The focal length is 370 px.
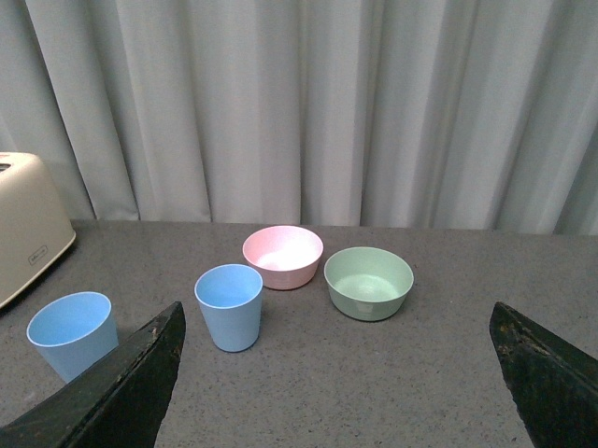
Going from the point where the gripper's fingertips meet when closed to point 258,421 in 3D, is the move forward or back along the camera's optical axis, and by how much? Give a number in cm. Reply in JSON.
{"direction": "forward", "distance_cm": 26.7}

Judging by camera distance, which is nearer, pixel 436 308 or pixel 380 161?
pixel 436 308

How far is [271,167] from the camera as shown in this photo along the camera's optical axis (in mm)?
646

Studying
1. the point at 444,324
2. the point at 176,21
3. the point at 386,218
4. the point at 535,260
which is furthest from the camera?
the point at 386,218

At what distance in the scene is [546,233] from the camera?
689mm

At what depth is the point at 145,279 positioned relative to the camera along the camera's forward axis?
22.25 inches

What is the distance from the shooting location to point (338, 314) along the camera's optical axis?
498 millimetres

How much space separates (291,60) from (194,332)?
418 millimetres

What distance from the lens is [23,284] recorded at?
20.79 inches

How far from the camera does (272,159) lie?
0.64m

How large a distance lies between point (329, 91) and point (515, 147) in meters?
0.33

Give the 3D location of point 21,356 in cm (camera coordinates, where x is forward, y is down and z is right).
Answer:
(44.2, 15.3, -33.3)

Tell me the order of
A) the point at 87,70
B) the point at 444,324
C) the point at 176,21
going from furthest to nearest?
the point at 87,70
the point at 176,21
the point at 444,324

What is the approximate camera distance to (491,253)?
2.044 ft

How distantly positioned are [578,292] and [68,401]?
65.1 centimetres

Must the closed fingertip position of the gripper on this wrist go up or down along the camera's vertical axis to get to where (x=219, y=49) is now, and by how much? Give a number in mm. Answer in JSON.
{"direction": "up", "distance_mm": 294}

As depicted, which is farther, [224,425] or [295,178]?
[295,178]

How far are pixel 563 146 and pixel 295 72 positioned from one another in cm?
45.8

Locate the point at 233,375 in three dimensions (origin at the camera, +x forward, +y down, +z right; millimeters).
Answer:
(414, 165, -74)

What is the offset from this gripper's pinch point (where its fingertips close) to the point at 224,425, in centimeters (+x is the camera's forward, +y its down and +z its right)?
(26.5, 17.2, -8.2)

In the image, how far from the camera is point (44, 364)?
43.1 centimetres

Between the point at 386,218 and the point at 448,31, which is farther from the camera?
the point at 386,218

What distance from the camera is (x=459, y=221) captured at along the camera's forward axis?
721 millimetres

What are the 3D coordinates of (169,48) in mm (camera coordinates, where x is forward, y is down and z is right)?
(537, -263, -189)

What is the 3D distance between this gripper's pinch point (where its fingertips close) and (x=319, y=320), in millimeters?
401

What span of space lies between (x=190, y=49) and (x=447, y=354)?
0.56 meters

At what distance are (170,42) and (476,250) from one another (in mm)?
586
